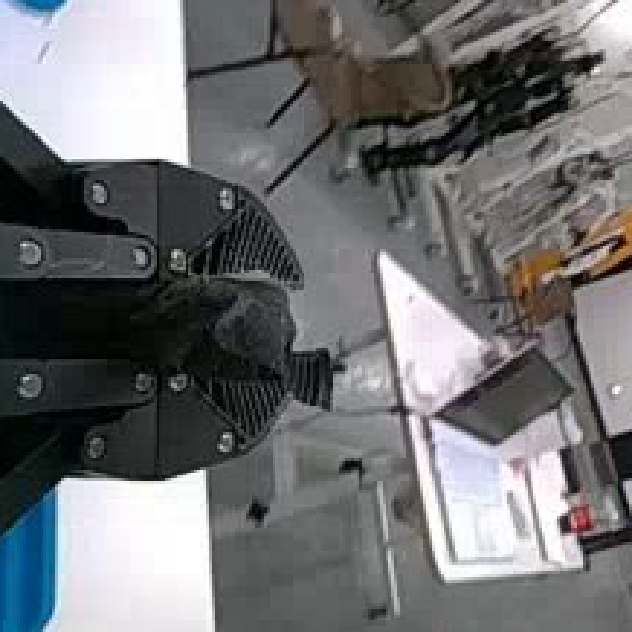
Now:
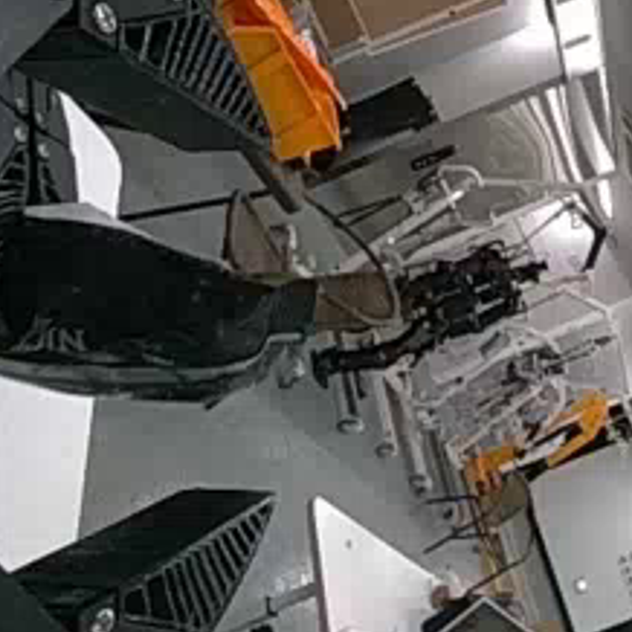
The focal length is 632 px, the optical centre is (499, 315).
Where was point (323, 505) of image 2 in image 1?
[386, 260]
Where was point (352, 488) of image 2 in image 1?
hidden
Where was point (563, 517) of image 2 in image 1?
[603, 326]
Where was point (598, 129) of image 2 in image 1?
out of view
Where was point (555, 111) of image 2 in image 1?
out of view
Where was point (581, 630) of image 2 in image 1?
[612, 428]
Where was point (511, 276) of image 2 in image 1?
[564, 69]
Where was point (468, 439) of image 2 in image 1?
[513, 246]
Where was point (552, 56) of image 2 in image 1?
out of view
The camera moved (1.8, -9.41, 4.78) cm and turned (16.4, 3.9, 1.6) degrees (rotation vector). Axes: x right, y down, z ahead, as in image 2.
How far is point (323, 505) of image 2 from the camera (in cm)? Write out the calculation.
Same point in image 1: (386, 260)
Lens distortion: small
With the camera's turn undone = (386, 260) rotated by (-16.4, -3.9, -1.6) degrees = (339, 447)
Shift in y = 447 - 505 = -58 px
Pixels from centre = 447 - 315 = 132 px
Depth = (focal length * move down - pixels from centre * move ahead) / shift = (632 * (-9.41) - 132 * 4.78) / (-58) = (-5947.12 - 630.96) / (-58) = -6578.08 / (-58) = 113.4 cm
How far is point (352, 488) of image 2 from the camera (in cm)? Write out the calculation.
Same point in image 1: hidden, so can't triangulate
Depth by eye ~ 322.4 cm
